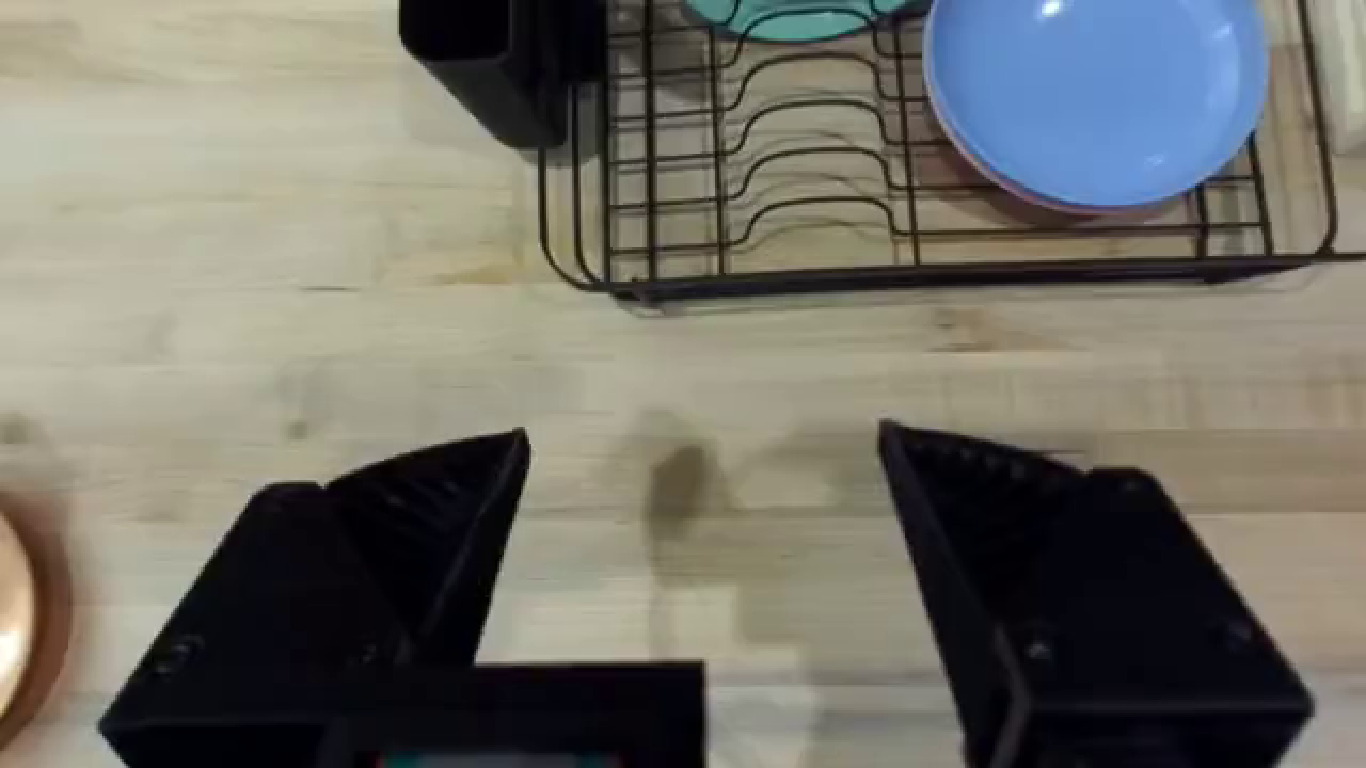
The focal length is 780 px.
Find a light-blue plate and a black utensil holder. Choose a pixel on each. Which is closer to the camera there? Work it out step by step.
Light-blue plate: pixel (1100, 97), depth ~ 41.9 cm
Black utensil holder: pixel (502, 62), depth ~ 34.5 cm
Comparison: 34.5 < 41.9
Closer to the camera: black utensil holder
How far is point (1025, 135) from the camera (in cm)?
41.4
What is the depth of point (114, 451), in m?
0.455
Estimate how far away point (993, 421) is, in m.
0.436
